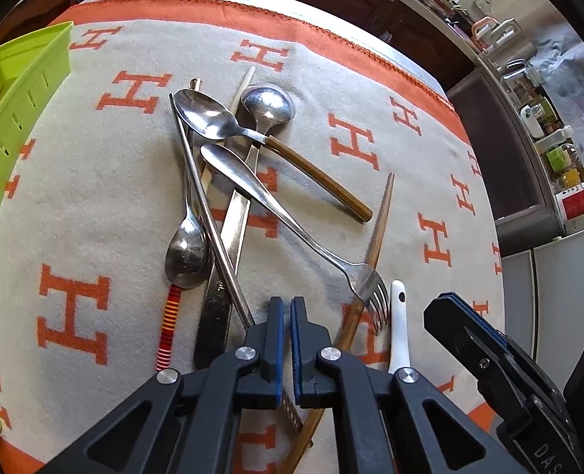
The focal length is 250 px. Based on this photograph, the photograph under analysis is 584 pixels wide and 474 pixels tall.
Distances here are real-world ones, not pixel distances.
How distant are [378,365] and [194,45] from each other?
0.950 ft

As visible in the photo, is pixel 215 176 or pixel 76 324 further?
pixel 215 176

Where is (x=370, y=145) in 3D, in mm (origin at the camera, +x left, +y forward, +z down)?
(-68, 197, -79)

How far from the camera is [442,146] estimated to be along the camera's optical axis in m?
0.27

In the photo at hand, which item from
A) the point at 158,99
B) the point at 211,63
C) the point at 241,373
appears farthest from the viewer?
the point at 211,63

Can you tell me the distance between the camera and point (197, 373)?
70 mm

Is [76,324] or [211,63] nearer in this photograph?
[76,324]

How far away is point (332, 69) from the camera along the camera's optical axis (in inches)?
8.47

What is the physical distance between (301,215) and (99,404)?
15.8 cm

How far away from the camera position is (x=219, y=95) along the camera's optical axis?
0.496 feet

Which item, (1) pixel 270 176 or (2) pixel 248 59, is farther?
(2) pixel 248 59

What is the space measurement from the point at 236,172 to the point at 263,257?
4.8cm

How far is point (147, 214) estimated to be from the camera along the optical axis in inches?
4.46

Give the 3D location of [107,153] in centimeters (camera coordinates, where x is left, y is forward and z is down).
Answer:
(10.7, 11.1, -5.0)

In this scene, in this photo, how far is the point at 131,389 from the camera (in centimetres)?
8.5

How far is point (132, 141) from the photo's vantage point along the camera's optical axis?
0.12m

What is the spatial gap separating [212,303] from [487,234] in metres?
0.34

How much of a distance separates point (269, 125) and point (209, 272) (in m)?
0.10

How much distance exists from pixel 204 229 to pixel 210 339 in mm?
53

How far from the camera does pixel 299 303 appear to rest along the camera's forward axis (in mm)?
114

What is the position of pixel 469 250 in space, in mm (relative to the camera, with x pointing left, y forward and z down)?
(-197, 225, 14)

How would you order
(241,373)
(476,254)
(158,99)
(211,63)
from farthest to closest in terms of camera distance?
(476,254) > (211,63) > (158,99) > (241,373)

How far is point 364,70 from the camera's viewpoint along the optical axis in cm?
24.4
